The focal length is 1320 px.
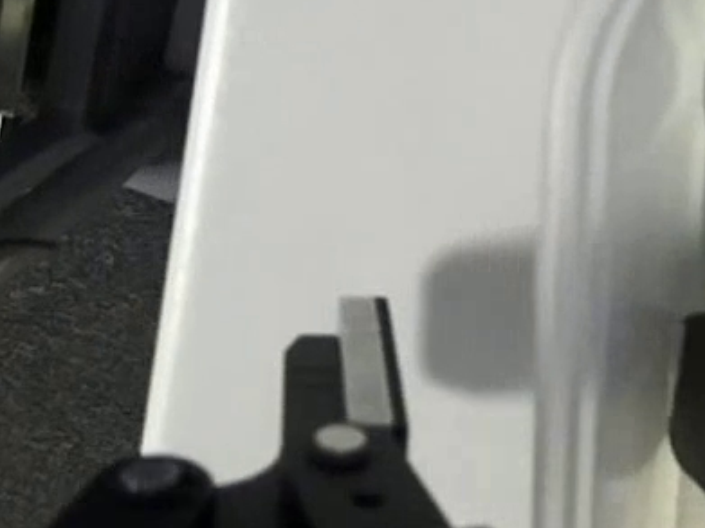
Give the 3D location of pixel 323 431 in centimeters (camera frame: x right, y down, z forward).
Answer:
(-0.3, 1.6, 13.0)

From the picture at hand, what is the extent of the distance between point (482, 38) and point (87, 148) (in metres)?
0.744

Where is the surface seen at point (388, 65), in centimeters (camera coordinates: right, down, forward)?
(0.5, -2.6, 17.5)

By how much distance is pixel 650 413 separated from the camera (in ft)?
0.592

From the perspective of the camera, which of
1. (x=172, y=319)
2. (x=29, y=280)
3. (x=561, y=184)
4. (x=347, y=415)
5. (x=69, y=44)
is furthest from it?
(x=29, y=280)

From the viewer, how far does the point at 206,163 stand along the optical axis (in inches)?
7.32

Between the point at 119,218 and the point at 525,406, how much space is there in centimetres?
99.1

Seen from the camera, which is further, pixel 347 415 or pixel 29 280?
pixel 29 280

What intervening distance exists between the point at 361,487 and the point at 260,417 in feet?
0.255

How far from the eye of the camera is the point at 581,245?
173 mm

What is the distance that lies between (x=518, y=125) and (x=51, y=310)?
3.512 feet

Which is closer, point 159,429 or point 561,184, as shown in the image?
point 561,184

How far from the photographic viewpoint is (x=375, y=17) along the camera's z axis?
173mm

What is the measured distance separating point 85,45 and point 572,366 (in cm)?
82.6

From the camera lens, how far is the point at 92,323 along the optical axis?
47.12 inches

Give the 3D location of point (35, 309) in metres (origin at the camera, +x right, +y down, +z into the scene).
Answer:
(-0.292, 0.041, 1.204)

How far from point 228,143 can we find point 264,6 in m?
0.020

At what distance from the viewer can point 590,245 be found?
0.564ft

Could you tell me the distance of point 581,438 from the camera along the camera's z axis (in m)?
0.180

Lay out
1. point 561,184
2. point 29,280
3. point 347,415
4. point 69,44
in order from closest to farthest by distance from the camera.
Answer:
point 347,415 < point 561,184 < point 69,44 < point 29,280

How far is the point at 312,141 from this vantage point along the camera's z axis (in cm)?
18.1

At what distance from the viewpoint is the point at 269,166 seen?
18.4cm

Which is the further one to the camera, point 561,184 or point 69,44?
point 69,44
